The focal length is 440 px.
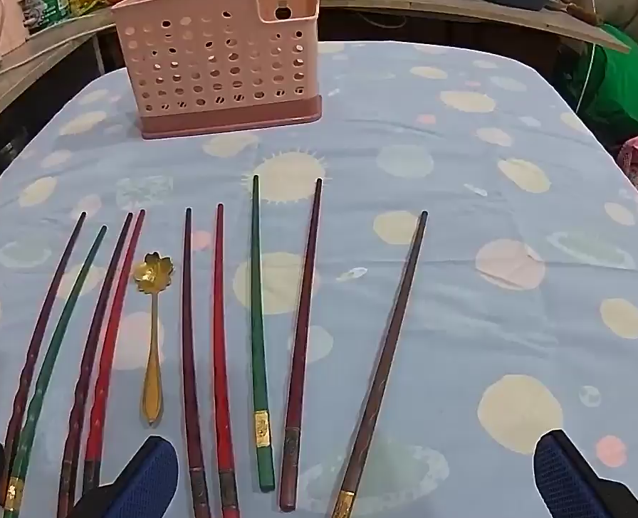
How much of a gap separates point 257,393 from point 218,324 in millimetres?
53

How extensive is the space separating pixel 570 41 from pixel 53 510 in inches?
48.74

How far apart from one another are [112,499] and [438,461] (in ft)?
0.524

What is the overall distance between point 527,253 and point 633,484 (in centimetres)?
17.0

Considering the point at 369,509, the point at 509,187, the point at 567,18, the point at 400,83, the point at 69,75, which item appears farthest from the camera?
the point at 567,18

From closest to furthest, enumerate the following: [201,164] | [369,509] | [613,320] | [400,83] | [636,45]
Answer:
[369,509]
[613,320]
[201,164]
[400,83]
[636,45]

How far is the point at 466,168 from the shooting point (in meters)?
0.354

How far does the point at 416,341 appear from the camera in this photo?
238mm

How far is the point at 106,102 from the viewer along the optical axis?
0.520 metres

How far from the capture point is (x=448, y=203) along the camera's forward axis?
12.63 inches

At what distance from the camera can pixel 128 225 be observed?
0.326 m

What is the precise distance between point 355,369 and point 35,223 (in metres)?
0.318

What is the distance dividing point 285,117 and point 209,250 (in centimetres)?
18.3

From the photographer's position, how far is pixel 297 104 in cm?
41.3

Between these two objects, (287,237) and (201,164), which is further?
(201,164)

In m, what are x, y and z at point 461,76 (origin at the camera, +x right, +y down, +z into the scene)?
(0.176, -0.239, 0.512)

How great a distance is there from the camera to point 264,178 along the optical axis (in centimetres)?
35.4

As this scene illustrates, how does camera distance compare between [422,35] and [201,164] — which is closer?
[201,164]

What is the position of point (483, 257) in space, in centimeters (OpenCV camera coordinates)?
(10.9, -0.3, 28.2)

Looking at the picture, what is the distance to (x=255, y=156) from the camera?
0.378 metres

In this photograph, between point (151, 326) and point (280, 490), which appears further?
point (151, 326)

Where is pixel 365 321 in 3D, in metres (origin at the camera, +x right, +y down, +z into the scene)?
(0.027, 0.036, 0.251)

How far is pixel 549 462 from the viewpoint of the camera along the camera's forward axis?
0.300 feet
